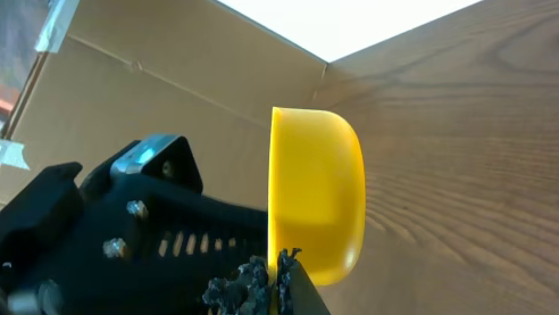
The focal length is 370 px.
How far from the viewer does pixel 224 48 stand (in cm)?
85.8

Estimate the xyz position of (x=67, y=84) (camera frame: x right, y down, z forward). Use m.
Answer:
(-0.449, -0.154, 0.758)

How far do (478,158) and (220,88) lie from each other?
23.26 inches

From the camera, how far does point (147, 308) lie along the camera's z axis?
0.360ft

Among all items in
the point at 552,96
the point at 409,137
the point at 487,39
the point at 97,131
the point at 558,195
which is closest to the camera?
the point at 558,195

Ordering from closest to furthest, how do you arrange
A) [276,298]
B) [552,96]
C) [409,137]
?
[276,298], [552,96], [409,137]

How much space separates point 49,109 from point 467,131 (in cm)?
77.3

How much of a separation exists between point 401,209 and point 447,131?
0.116 m

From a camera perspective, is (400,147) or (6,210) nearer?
(6,210)

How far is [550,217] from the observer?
1.070 ft

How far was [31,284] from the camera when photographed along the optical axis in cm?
10.3

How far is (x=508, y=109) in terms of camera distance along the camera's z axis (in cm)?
40.9

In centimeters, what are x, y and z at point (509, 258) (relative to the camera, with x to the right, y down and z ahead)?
(20.9, 9.2, 34.2)

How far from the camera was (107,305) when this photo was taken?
0.347ft

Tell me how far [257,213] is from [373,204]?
442 mm

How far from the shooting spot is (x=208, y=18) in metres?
0.844

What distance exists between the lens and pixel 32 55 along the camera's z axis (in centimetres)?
73.8

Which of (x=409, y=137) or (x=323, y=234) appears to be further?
(x=409, y=137)

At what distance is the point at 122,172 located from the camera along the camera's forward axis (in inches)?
6.28

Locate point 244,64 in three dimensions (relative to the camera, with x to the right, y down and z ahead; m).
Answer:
(-0.083, -0.221, 0.875)

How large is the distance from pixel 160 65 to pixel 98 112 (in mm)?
169

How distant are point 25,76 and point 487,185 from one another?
2.764 ft

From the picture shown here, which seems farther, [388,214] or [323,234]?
[388,214]
